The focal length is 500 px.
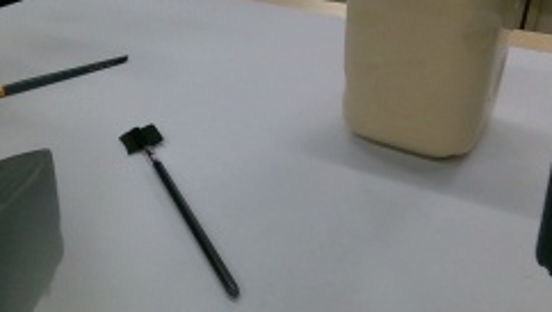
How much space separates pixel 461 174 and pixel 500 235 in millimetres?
51

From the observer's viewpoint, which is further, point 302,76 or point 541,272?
point 302,76

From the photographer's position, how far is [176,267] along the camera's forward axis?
0.239 m

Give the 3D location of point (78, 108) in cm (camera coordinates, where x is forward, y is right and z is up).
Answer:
(37.3, -15.2, 3.7)

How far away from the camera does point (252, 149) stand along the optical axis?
0.320 meters

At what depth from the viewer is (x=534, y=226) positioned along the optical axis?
0.255 m

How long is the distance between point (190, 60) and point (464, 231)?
11.04 inches

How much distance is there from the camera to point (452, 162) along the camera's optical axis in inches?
11.85

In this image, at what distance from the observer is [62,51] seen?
1.540 feet

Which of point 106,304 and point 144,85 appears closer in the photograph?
point 106,304

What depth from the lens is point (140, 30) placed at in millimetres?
509

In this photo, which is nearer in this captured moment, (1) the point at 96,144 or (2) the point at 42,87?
(1) the point at 96,144

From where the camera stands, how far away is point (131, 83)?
15.94 inches

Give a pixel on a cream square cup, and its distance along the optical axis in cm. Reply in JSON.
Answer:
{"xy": [432, 42], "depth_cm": 25.7}

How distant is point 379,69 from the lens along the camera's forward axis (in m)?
0.282

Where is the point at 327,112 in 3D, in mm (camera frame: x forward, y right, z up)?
(354, 36, 31)

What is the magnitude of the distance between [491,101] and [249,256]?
0.175 metres

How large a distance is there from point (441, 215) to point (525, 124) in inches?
4.68
